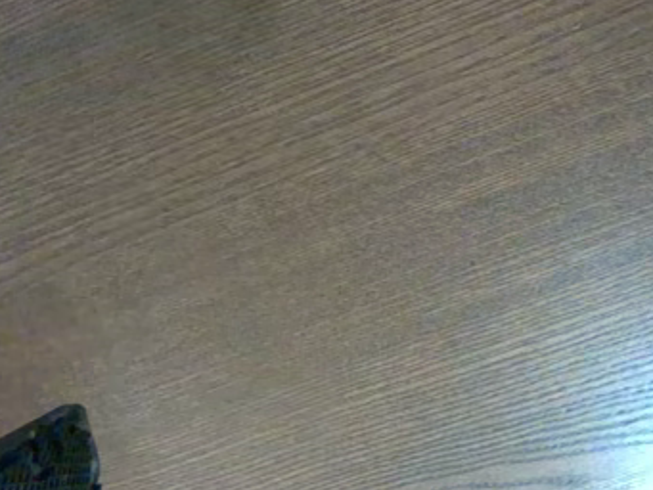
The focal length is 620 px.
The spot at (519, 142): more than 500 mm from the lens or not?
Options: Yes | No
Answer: No
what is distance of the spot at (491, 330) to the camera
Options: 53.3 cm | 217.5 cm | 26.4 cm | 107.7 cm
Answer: 26.4 cm
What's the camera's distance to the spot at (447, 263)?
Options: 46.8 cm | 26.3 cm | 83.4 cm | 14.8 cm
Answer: 26.3 cm
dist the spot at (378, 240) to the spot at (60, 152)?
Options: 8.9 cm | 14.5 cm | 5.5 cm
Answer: 14.5 cm
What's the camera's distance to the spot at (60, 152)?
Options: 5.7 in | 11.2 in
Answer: 11.2 in
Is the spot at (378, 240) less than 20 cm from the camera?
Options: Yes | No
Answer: No
